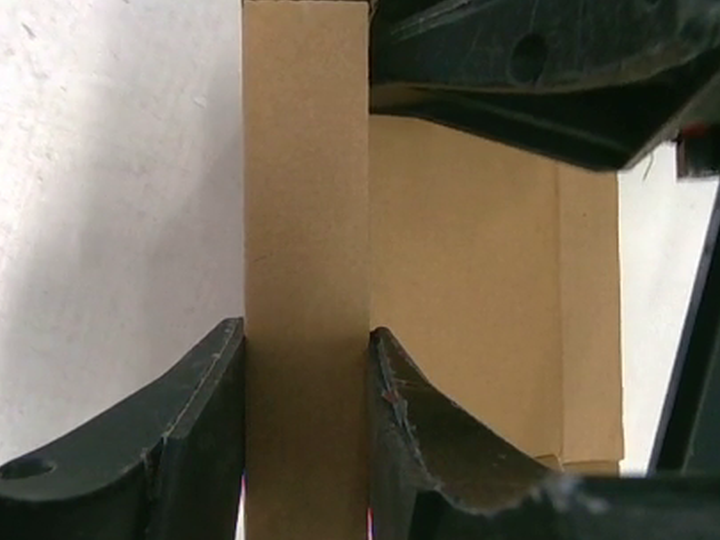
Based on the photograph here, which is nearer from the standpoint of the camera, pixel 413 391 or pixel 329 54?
pixel 413 391

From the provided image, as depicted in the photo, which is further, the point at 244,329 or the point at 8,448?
the point at 8,448

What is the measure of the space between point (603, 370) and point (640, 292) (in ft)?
0.194

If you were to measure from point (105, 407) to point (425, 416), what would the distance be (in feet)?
0.445

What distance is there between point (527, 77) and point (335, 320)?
5.6cm

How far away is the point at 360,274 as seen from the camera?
5.33 inches

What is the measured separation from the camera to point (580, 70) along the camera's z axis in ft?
0.322

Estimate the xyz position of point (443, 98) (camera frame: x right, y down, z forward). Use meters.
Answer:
(0.017, -0.035, 0.144)

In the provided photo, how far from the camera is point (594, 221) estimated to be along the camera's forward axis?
0.228 m

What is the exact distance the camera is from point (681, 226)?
11.56 inches

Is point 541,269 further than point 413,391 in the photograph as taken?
Yes

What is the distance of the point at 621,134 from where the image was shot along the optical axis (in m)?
0.136

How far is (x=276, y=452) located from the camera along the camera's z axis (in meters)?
0.135

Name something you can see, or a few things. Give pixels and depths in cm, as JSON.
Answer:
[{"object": "box", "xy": [308, 166], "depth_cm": 13.4}]

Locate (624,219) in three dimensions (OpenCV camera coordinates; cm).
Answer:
(10.5, -2.0, 28.1)

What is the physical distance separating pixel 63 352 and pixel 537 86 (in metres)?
0.150

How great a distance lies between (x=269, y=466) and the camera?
13.5 cm

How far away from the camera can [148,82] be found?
203mm
